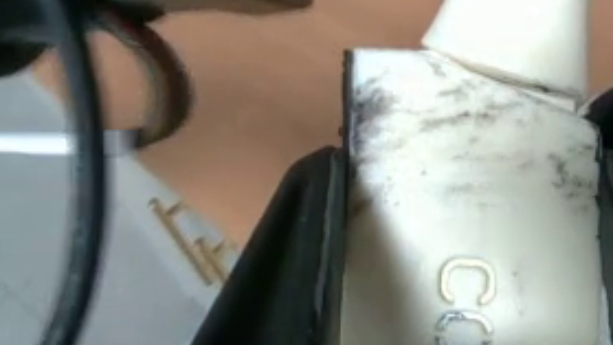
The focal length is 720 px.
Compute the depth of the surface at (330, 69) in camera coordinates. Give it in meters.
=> 0.667 m
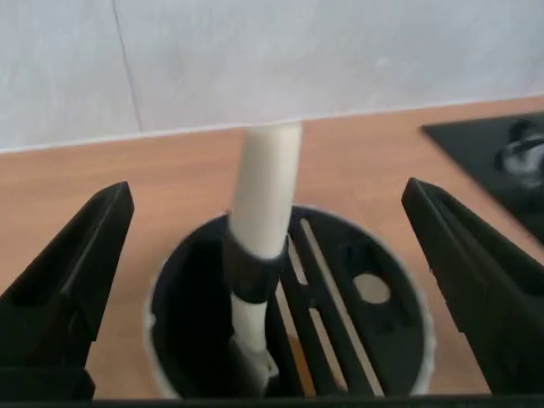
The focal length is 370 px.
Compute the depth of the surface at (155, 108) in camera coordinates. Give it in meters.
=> 0.589 m
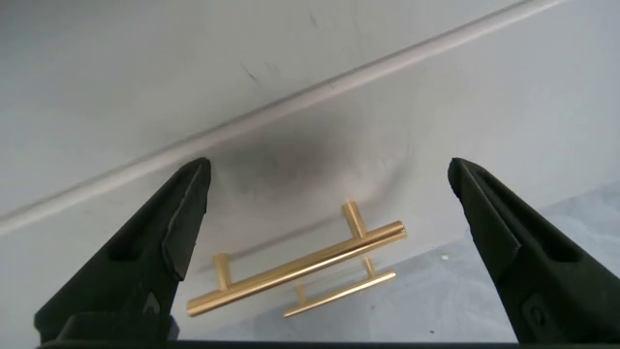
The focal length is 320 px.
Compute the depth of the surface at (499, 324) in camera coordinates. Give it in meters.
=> 0.491 m
